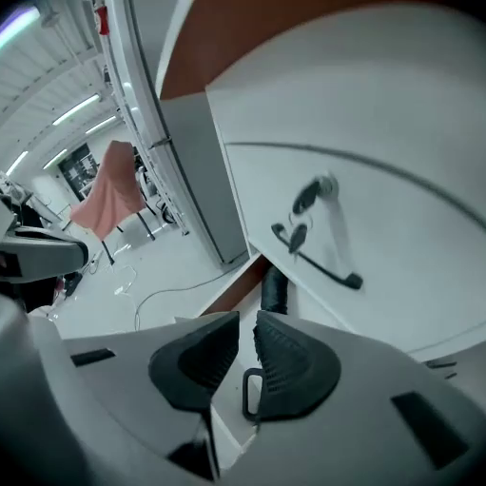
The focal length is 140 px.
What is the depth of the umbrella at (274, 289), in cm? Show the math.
Actual size ≈ 6.1 cm
Endpoints: (262, 289), (288, 289)
Size in pixels = 288 - 262 = 26 px
Depth = focal length × actual size / size in pixels = 140 × 6.1 / 26 = 32.8 cm
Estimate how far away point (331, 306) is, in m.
0.174
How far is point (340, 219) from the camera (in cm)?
10.3
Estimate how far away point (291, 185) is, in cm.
13.1
